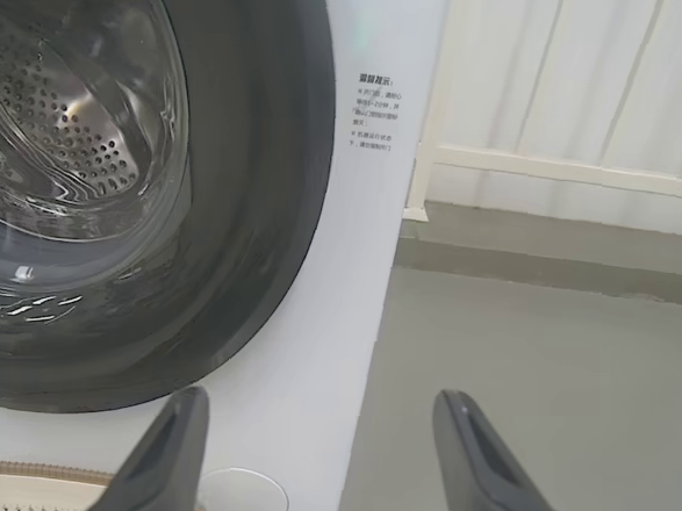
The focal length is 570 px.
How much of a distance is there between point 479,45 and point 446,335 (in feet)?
1.865

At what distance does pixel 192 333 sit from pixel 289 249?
0.326 ft

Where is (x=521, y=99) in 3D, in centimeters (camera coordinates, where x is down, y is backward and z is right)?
(-30.5, -120.1, 35.2)

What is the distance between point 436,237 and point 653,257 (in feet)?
1.507

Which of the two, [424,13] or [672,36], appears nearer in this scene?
[424,13]

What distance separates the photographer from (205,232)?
372 millimetres

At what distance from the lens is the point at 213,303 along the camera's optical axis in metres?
0.382

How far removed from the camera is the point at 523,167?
119.5 cm

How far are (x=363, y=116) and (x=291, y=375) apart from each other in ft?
0.691

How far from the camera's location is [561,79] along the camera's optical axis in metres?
1.178

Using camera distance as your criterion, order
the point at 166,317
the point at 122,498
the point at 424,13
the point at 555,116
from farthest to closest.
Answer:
the point at 555,116, the point at 166,317, the point at 424,13, the point at 122,498

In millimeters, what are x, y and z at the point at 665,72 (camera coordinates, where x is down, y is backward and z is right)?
(-344, -1166, 612)

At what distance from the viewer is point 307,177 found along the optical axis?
0.334 m

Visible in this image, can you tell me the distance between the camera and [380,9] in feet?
1.115

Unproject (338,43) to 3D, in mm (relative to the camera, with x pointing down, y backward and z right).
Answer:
(-121, -346, -2)

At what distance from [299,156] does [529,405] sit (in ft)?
2.141

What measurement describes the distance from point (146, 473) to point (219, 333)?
1.044 feet

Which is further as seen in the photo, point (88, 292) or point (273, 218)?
point (88, 292)

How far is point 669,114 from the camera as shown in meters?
1.199

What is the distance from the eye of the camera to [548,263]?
1.197 meters

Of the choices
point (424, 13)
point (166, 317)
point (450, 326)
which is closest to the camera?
point (424, 13)

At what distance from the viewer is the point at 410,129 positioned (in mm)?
372

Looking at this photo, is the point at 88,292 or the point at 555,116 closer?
the point at 88,292
